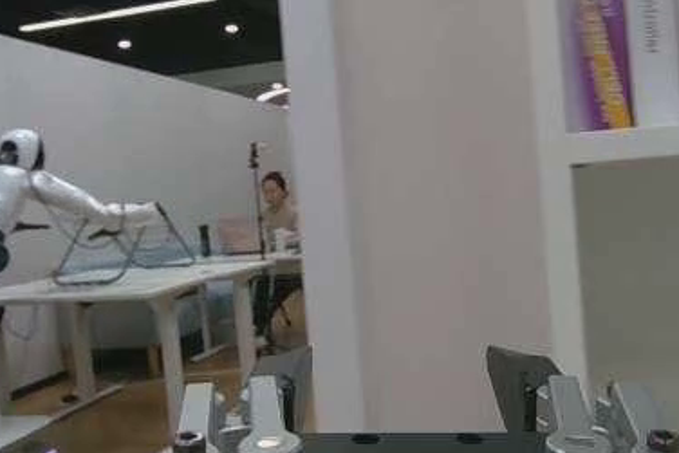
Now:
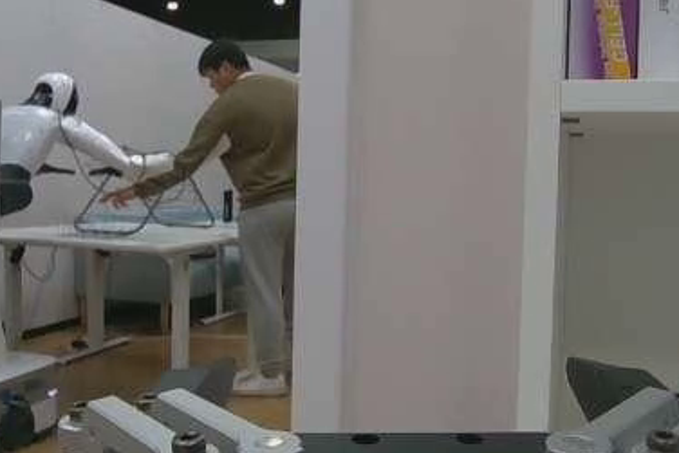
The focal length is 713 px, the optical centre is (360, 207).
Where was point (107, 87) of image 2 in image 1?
[70, 136]
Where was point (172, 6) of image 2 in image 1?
[124, 45]
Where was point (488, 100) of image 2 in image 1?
[480, 138]
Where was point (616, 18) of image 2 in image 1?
[608, 63]
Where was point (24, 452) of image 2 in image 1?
out of view
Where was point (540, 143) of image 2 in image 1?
[555, 195]
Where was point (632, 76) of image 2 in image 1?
[632, 121]
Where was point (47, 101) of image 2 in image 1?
[14, 159]
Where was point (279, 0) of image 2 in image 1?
[231, 28]
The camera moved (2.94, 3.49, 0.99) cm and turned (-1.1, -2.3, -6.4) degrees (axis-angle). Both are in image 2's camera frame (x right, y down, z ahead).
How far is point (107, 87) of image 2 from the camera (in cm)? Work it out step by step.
Match in image 1: (70, 136)
Lens distortion: small
Corrected for the turn = (70, 136) rotated by (1.1, 2.3, 6.4) degrees = (112, 93)
Disparity in y = 93 − 87 = 6 px, too small to triangulate
Depth ≈ 465.6 cm
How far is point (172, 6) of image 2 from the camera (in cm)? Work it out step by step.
Match in image 1: (124, 45)
Lens distortion: small
Corrected for the turn = (124, 45) rotated by (1.1, 2.3, 6.4) degrees = (174, 9)
Disparity in y = 9 − 6 = 3 px, too small to triangulate
Depth ≈ 670.5 cm
